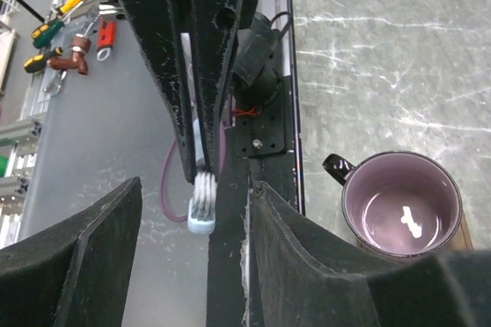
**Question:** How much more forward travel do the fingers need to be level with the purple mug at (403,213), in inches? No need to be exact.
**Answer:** About 4in.

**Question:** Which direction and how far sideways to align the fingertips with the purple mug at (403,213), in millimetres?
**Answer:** About 197mm to the right, I think.

